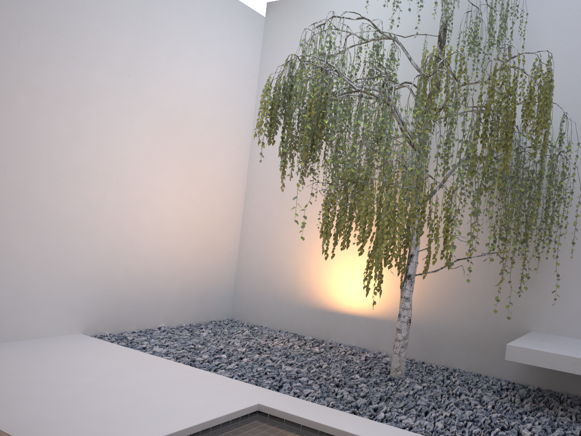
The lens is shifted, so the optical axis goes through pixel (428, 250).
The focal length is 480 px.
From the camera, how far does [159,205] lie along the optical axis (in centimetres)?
424

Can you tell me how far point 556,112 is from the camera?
368 cm

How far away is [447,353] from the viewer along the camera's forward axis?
13.1ft

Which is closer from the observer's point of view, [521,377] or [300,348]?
[521,377]

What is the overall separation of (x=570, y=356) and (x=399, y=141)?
241 cm

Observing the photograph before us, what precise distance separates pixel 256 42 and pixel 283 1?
0.51m

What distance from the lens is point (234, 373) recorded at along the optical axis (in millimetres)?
3207

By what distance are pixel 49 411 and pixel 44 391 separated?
322 millimetres

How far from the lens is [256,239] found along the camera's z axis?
4992 millimetres

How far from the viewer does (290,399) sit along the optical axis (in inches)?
109

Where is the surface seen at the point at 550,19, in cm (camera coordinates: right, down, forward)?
(95, -181, 373)

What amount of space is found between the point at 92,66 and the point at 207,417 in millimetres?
2957

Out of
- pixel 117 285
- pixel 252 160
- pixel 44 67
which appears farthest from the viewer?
pixel 252 160

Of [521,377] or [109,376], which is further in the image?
[521,377]

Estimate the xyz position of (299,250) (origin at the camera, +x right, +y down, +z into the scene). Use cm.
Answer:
(-125, 0, 473)

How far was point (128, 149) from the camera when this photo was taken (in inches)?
155

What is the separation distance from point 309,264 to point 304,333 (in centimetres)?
67

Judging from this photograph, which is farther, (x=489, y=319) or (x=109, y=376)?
(x=489, y=319)

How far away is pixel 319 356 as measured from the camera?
395 centimetres

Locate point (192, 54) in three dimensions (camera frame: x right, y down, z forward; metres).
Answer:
(-2.16, -1.79, 4.37)

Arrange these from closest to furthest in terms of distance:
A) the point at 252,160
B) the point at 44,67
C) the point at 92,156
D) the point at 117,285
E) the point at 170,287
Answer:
the point at 44,67 → the point at 92,156 → the point at 117,285 → the point at 170,287 → the point at 252,160

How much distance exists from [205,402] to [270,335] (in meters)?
1.92

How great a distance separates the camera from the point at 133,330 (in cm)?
415
